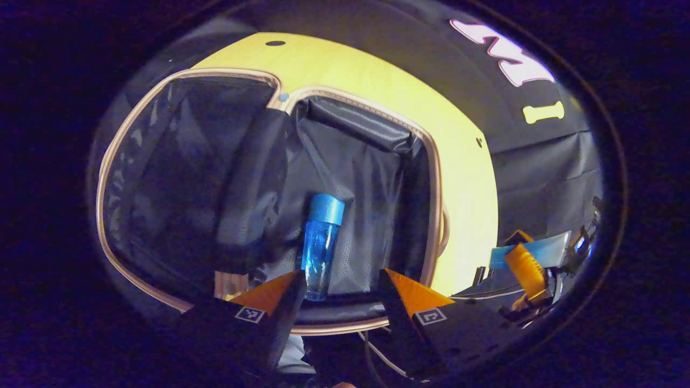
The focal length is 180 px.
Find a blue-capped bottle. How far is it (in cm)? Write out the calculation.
Position in the image: (326, 208)
Opposite edges: (304, 244), (334, 250)
Span in pixels = sqrt((334 - 304)^2 + (250 - 244)^2) = 31 px
Real span ≈ 3.4 cm
Depth = focal length * real span / span in pixels = 180 * 3.4 / 31 = 19.7 cm
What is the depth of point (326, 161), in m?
0.225
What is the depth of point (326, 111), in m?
0.197
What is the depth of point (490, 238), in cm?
49.8
